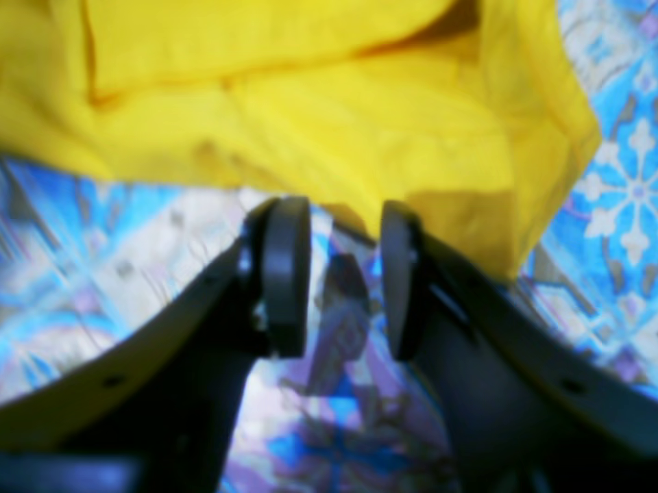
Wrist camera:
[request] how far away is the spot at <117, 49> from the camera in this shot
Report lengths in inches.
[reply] 6.9
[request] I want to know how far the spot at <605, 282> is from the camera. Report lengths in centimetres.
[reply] 16.9
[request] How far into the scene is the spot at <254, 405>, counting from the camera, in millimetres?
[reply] 169
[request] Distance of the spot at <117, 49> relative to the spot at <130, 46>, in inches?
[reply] 0.2
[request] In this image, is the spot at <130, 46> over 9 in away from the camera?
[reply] no
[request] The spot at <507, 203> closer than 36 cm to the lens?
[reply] yes
